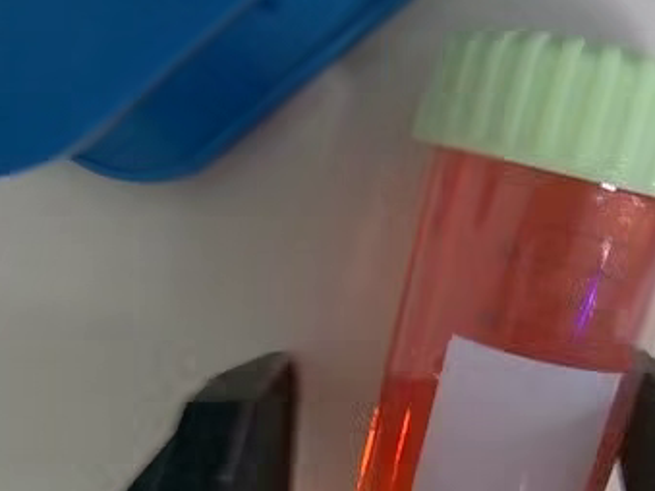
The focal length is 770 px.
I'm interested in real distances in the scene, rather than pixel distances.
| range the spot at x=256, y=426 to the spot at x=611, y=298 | 4 centimeters |
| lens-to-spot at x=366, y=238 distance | 10 centimeters |
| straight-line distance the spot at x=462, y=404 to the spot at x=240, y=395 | 3 centimeters |
